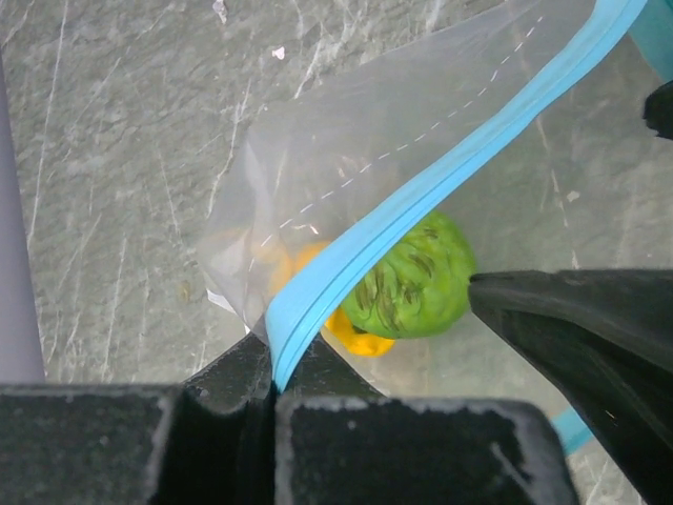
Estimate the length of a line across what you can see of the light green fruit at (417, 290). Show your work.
Physical span ≈ 6.5 cm
Edges: (375, 333), (466, 242)
Apparent span = √((466 − 375)² + (333 − 242)²) = 129 px
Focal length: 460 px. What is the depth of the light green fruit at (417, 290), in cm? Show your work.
Depth = focal length × physical span ÷ apparent span = 460 × 6.5 ÷ 129 = 23.2 cm
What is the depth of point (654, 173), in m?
0.30
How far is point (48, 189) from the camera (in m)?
0.48
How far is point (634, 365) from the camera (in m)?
0.07
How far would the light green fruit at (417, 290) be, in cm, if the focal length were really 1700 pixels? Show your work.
Depth = focal length × physical span ÷ apparent span = 1700 × 6.5 ÷ 129 = 85.7 cm
